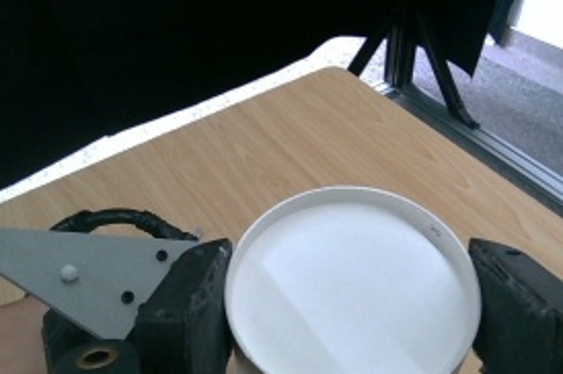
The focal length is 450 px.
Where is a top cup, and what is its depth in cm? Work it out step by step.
Pixel: (352, 340)
Opposite edges: (235, 339), (473, 339)
Span in the image = 473 − 235 = 238 px
Actual span ≈ 4.3 cm
Depth = focal length × actual span / span in the image = 450 × 4.3 / 238 = 8.1 cm
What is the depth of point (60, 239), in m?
0.14
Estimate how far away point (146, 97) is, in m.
1.27
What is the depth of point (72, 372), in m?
0.06
